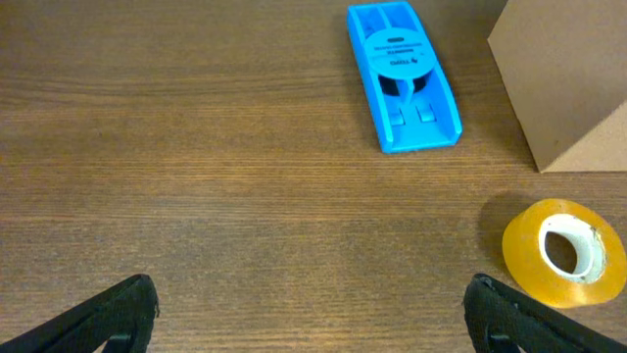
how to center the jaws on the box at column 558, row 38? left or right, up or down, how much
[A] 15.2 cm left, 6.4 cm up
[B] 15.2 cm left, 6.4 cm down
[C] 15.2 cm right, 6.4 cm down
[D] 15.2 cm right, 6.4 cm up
D

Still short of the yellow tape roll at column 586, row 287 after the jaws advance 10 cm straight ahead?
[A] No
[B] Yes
A

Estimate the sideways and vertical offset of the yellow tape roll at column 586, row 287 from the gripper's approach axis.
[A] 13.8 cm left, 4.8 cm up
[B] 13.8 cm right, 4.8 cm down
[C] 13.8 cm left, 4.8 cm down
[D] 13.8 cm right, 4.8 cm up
B

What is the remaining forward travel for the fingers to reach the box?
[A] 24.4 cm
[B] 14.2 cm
B

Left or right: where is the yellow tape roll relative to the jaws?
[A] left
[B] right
B

